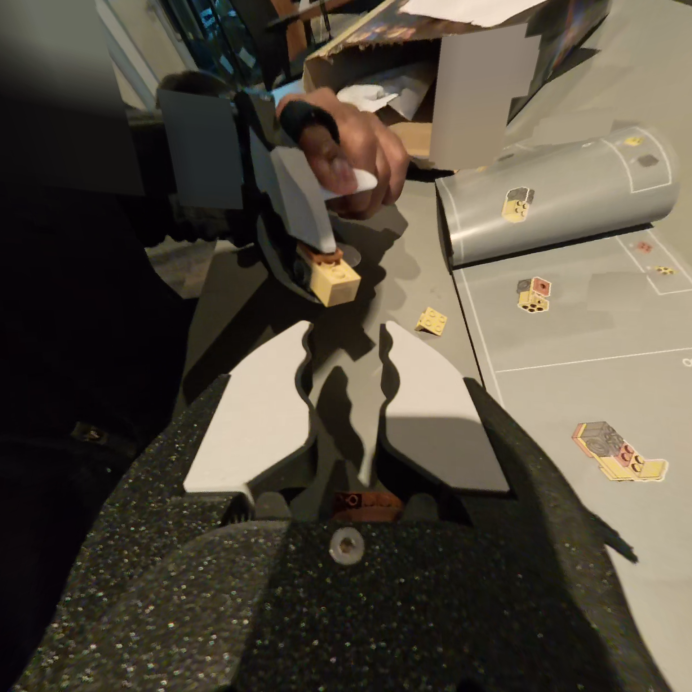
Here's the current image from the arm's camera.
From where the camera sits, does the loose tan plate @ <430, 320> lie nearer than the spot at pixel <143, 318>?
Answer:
Yes.
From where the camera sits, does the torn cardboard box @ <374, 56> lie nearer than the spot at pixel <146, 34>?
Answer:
Yes.
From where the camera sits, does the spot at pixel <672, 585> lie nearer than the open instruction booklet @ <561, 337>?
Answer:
Yes.
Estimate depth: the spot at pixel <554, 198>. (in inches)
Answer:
Around 7.3 in.
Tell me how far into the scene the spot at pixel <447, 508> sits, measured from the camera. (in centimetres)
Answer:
Around 6.4 cm.
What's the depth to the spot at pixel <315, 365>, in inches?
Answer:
Around 8.6 in.
